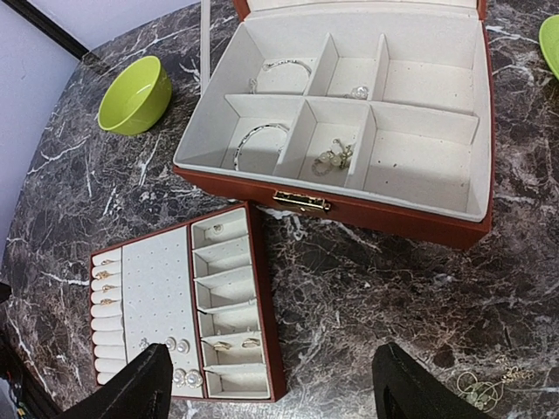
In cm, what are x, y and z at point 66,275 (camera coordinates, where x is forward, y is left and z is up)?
(35.1, 29.2, -9.3)

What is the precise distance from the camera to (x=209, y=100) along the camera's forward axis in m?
0.250

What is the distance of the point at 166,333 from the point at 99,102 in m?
0.442

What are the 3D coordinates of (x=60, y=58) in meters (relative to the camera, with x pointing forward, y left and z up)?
(0.607, 0.579, 0.417)

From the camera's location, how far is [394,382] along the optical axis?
0.079 metres

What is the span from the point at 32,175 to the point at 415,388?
0.740 meters

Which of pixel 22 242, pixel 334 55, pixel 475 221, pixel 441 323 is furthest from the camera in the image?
pixel 22 242

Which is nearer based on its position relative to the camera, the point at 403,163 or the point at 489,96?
the point at 489,96

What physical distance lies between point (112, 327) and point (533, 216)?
387mm

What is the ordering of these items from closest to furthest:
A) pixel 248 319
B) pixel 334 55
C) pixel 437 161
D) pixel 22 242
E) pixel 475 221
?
pixel 475 221
pixel 437 161
pixel 248 319
pixel 334 55
pixel 22 242

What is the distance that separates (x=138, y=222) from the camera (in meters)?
0.316

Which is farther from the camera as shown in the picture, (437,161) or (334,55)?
(334,55)

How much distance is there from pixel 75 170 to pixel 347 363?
1.568ft

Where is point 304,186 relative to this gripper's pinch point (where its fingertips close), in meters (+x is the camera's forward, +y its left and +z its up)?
(0.089, -0.020, 0.066)

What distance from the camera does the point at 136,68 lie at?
1.155ft

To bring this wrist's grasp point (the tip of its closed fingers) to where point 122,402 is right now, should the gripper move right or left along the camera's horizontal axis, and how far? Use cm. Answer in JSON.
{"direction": "left", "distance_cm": 4.0}

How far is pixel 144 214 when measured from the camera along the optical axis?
1.035ft

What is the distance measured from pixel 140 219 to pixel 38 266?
0.900 ft

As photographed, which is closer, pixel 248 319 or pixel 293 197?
pixel 293 197

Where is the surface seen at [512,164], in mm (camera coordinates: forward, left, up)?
(181, -190, 36)

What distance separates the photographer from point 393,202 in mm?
157

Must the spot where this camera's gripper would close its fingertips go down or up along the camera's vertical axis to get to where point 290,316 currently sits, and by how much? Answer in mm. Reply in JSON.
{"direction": "down", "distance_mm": 29}

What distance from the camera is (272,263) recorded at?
23.9 centimetres

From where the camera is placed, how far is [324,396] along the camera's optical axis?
0.620 feet

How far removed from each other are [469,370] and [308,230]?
16.4 centimetres

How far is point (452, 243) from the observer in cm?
17.3

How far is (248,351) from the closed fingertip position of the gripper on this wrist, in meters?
0.139
